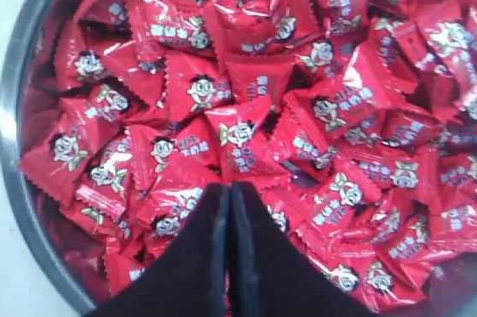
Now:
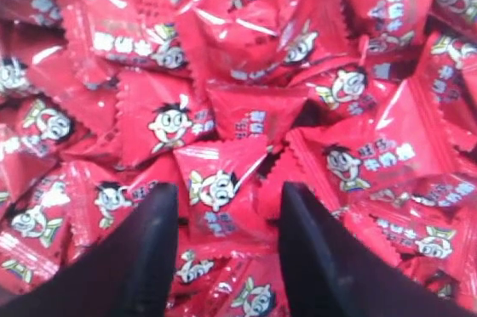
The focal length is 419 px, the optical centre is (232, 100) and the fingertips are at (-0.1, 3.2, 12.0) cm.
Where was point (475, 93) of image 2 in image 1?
[406, 50]
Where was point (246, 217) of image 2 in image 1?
[262, 153]
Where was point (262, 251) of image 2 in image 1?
[277, 182]
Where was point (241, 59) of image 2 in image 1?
[248, 35]
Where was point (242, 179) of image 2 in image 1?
[256, 125]
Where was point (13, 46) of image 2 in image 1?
[89, 44]
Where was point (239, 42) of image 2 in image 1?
[246, 23]
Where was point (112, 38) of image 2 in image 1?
[162, 27]
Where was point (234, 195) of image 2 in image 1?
[252, 136]
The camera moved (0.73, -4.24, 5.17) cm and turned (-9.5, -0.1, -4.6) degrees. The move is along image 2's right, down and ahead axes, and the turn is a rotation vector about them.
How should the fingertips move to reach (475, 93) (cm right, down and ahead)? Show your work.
In image 1: (406, 50)
Lens distortion: small
Corrected for the turn = (406, 50) rotated by (9.5, 0.1, 4.6) degrees = (419, -8)
Disparity in y = -8 - 93 = -101 px
Pixels from centre = -8 - 100 = -108 px
Depth = (focal length · move down - pixels from centre · move ahead) / disparity = (419 · (-4.24) - (-108) · 5.17) / (-101) = (-1776.56 - (-558.36)) / (-101) = -1218.2 / (-101) = 12.1 cm
Right of the camera = (x - centre x) · depth / focal length = (475 - 232) · 12.1 / 419 = 7.0 cm
Down from the camera = (y - centre y) · depth / focal length = (93 - 100) · 12.1 / 419 = -0.2 cm
Offset = (right, down, depth) - fingertips = (7.0, -0.2, 12.1) - (-0.1, 3.2, 12.0) = (7.1, -3.4, 0.1) cm
Is that point where the fingertips would close? no
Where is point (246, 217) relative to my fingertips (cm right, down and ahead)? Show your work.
In image 1: (262, 153)
Lens distortion: small
Corrected for the turn = (262, 153) rotated by (9.5, 0.1, 4.6) degrees = (261, 86)
Disparity in y = 86 - 217 = -131 px
Pixels from centre = 86 - 100 = -14 px
Depth = (focal length · move down - pixels from centre · move ahead) / disparity = (419 · (-4.24) - (-14) · 5.17) / (-131) = (-1776.56 - (-72.38)) / (-131) = -1704.18 / (-131) = 13.0 cm
Right of the camera = (x - centre x) · depth / focal length = (246 - 232) · 13.0 / 419 = 0.4 cm
Down from the camera = (y - centre y) · depth / focal length = (217 - 100) · 13.0 / 419 = 3.6 cm
Offset = (right, down, depth) - fingertips = (0.4, 3.6, 13.0) - (-0.1, 3.2, 12.0) = (0.5, 0.4, 1.0) cm
Is that point where the fingertips would close? maybe
